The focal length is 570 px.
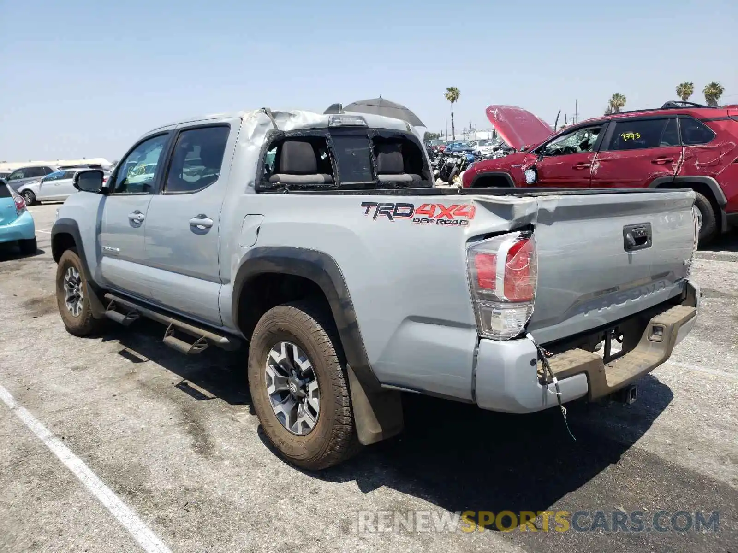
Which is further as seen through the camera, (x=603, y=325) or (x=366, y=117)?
(x=366, y=117)

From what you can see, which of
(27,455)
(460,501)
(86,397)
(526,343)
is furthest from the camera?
(86,397)

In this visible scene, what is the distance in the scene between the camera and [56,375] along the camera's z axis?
15.5ft

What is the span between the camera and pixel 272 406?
3.28m

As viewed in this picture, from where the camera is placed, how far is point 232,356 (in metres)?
5.05

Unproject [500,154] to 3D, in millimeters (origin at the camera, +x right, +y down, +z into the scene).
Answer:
(5541, -5151, 24078)

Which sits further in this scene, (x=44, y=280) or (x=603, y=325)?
(x=44, y=280)

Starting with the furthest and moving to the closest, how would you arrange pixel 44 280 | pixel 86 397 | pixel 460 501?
pixel 44 280, pixel 86 397, pixel 460 501

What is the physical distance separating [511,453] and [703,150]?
6.58 meters

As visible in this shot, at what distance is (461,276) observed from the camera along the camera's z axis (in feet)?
7.66

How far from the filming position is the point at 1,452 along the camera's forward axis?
11.4 feet

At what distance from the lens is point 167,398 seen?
4.20 m

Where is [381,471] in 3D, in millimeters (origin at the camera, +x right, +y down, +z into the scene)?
(68, 1077, 3152)

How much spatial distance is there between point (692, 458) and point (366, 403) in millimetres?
1886

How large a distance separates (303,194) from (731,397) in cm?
319

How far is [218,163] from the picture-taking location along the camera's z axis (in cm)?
375

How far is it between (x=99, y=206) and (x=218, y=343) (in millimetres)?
2252

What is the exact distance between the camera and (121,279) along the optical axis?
4.74 metres

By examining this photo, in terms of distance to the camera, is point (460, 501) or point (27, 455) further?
point (27, 455)

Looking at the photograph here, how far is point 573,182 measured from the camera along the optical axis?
9000mm

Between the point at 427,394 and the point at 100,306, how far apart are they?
397cm

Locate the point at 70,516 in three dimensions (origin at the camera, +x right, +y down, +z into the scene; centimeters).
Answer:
(-147, 119, 282)

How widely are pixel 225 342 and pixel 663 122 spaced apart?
293 inches
